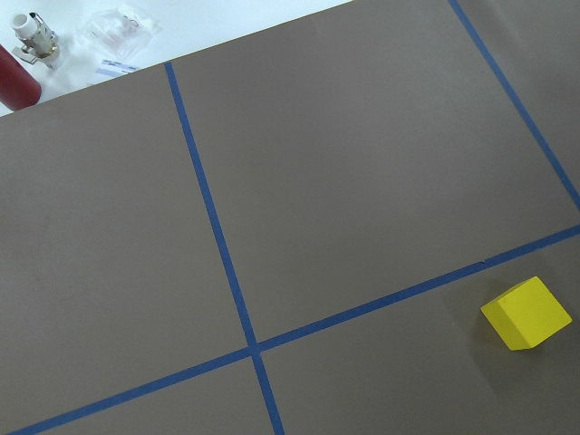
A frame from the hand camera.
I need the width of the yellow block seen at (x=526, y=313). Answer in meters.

0.066 meters

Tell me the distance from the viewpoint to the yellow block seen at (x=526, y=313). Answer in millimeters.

398 millimeters

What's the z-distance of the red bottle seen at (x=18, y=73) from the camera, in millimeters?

609 millimeters

